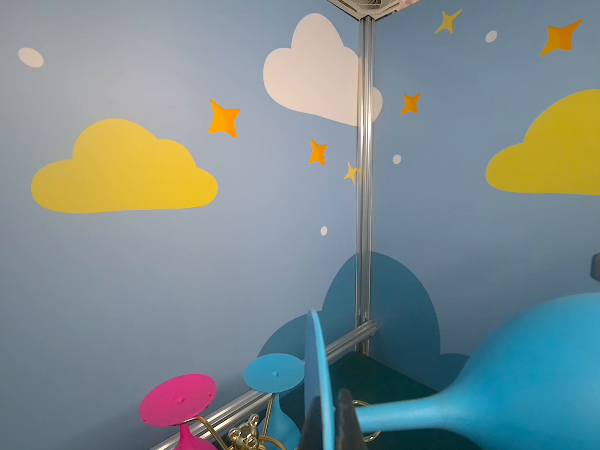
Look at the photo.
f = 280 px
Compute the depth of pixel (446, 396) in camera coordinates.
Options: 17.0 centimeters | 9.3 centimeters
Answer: 9.3 centimeters
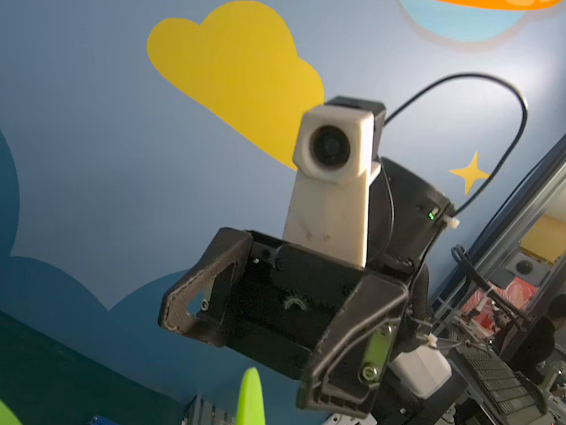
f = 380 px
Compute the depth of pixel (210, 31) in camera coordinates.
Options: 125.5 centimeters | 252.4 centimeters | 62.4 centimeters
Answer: 62.4 centimeters
